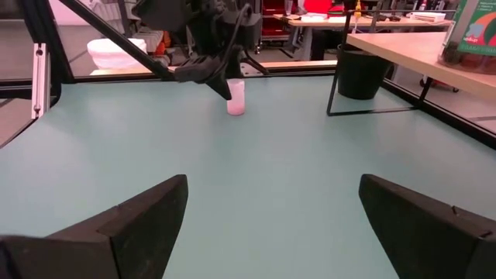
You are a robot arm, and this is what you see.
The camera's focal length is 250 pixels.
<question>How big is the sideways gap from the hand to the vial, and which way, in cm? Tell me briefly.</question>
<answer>From here, 3.8 cm to the left.</answer>
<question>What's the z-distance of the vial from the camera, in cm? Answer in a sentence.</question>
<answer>I'd say 45.1 cm.</answer>
